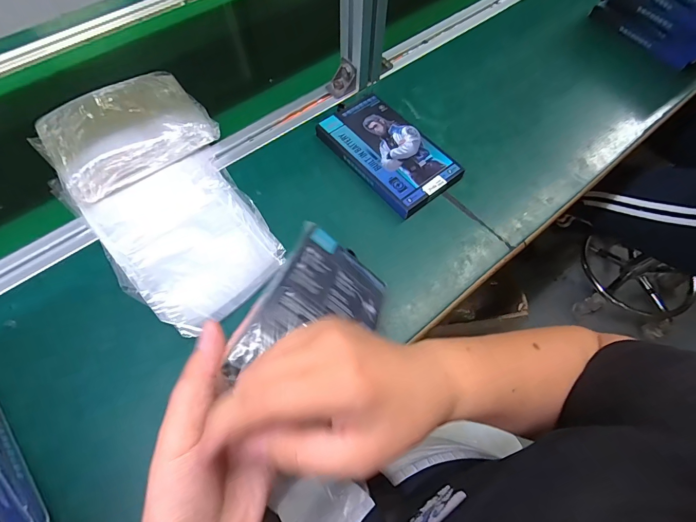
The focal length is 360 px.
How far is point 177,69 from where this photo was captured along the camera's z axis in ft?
2.536

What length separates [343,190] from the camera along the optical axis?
0.423 meters

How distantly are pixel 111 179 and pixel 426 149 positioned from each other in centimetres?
35.9

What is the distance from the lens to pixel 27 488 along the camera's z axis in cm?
27.6

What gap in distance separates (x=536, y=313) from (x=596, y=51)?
0.941 m

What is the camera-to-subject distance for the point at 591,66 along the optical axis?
21.44 inches

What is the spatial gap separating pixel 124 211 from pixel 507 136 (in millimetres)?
474

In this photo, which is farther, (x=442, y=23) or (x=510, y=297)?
(x=510, y=297)

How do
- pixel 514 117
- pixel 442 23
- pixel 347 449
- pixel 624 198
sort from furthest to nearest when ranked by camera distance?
pixel 624 198 → pixel 442 23 → pixel 514 117 → pixel 347 449

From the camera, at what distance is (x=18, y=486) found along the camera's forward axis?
0.885 ft

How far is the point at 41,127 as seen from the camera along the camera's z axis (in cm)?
41.5

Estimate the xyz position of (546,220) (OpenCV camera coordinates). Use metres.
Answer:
(0.225, -0.046, 0.410)

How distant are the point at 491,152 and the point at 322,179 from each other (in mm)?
222

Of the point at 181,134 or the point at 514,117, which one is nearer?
the point at 181,134

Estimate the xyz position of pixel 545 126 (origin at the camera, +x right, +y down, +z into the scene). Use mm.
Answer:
(263, -180, 483)

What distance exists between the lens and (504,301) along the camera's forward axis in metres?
0.795

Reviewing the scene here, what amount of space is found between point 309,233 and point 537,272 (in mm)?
1149

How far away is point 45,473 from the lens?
11.55 inches

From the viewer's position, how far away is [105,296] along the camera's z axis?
1.182 ft

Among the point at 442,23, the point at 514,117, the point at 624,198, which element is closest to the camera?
the point at 514,117

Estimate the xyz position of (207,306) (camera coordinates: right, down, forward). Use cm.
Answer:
(-13.7, 4.5, 35.2)

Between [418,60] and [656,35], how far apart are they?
1.155ft

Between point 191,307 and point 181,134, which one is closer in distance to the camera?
point 191,307
